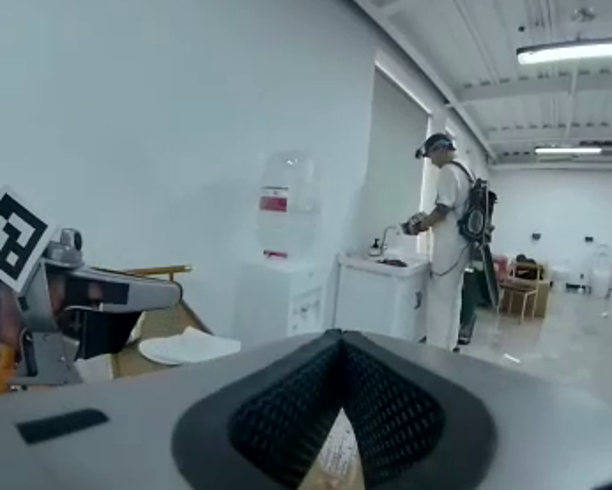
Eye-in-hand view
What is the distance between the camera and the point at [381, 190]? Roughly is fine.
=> ~2.62 m.
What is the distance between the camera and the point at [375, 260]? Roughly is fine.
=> ~1.87 m.
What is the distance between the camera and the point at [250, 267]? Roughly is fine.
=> ~1.20 m.
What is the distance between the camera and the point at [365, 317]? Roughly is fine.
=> ~1.88 m.
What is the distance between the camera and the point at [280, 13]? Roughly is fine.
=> ~1.37 m.
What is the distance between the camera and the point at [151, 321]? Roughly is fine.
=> ~0.92 m.
